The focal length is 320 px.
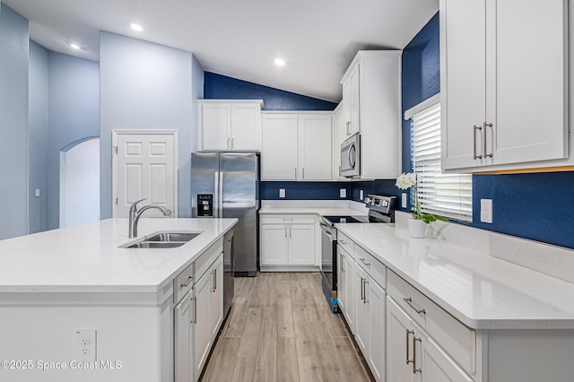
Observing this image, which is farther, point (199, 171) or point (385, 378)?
point (199, 171)

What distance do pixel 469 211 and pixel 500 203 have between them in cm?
31

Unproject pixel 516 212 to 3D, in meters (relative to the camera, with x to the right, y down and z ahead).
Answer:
(1.12, 0.10, 1.59)

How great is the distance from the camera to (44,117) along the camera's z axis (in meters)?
5.63

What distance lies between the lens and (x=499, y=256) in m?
1.66

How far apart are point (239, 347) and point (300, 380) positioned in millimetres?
637

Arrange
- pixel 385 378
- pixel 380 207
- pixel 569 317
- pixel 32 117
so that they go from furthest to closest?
1. pixel 32 117
2. pixel 380 207
3. pixel 385 378
4. pixel 569 317

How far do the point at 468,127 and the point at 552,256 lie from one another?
0.63 m

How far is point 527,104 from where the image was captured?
44.0 inches

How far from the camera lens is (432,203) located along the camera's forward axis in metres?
2.51

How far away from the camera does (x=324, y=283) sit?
3.75m

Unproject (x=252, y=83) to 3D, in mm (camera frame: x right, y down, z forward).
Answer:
(-556, -1726, 5211)

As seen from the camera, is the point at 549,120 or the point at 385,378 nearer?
the point at 549,120

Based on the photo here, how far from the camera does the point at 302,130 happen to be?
495 centimetres

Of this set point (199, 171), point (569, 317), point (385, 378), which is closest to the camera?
point (569, 317)

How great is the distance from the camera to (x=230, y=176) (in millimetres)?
4480

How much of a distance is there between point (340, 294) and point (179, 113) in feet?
10.6

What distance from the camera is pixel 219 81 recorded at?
522 cm

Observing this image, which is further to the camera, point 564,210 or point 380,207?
point 380,207

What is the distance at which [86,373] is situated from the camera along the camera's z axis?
127cm

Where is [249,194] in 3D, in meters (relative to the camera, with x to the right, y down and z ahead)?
(-0.52, 0.04, 4.50)

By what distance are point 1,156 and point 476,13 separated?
5136 millimetres

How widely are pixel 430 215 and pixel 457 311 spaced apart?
131 centimetres
